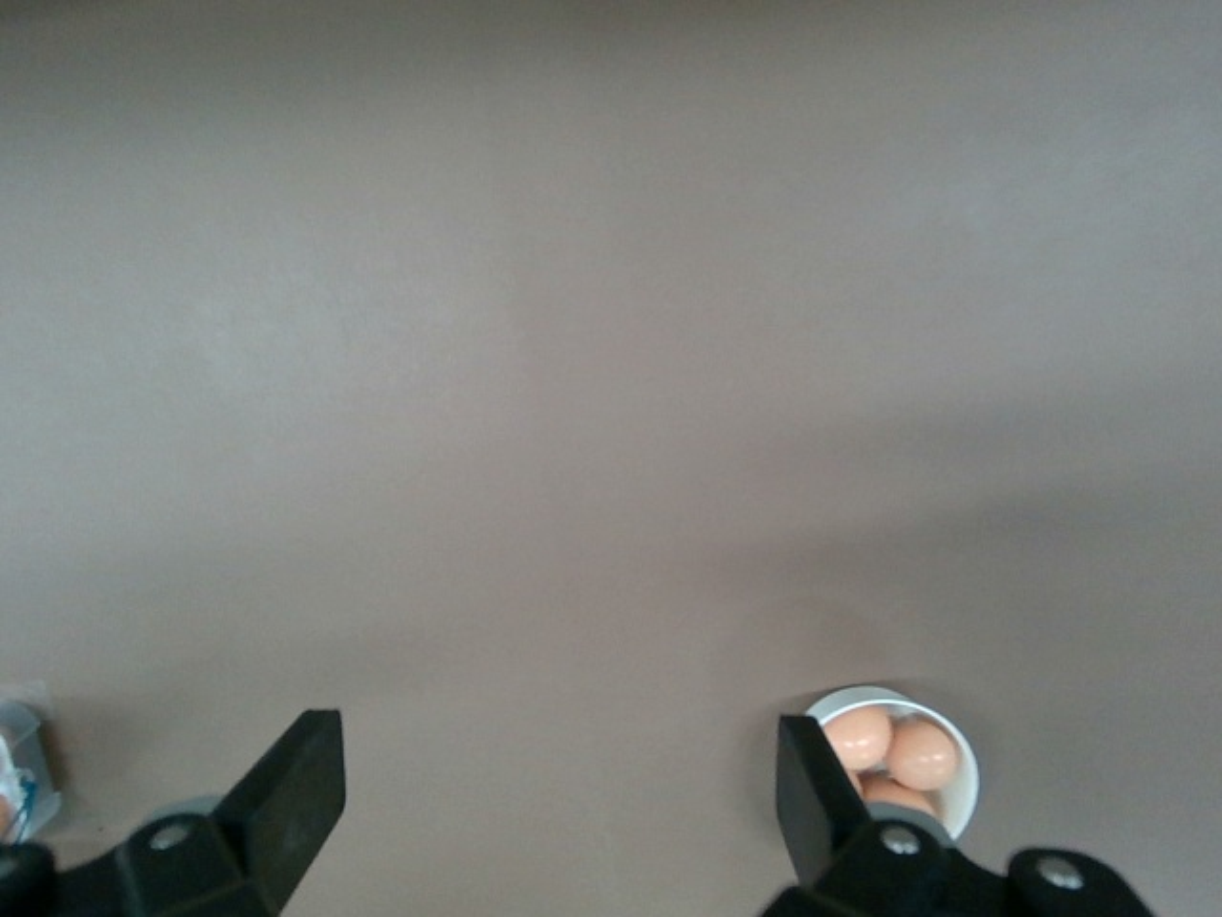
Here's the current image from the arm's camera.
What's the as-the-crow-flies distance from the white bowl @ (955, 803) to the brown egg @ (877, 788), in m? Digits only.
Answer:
0.048
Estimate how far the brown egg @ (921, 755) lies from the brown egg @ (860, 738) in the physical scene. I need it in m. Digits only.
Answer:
0.041
